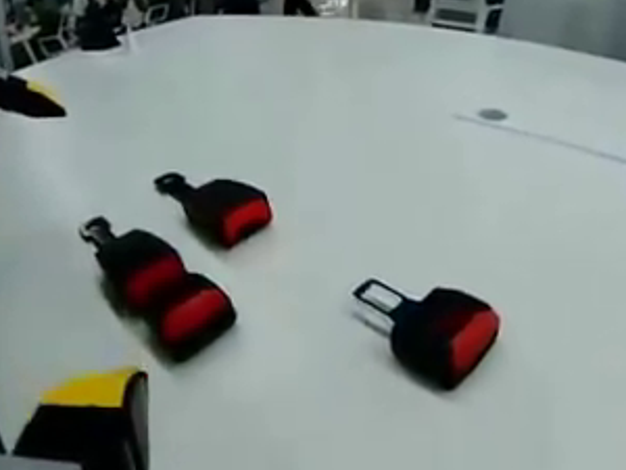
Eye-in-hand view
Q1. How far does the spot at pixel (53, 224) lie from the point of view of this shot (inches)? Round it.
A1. About 15 in

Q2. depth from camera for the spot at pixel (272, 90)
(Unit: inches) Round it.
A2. About 26 in

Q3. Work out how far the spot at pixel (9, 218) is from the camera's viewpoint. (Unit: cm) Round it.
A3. About 41 cm

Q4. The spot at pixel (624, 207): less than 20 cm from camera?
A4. No

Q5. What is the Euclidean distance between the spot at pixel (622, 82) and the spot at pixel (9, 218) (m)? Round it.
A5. About 0.99 m

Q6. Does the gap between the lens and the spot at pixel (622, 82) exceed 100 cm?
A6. No

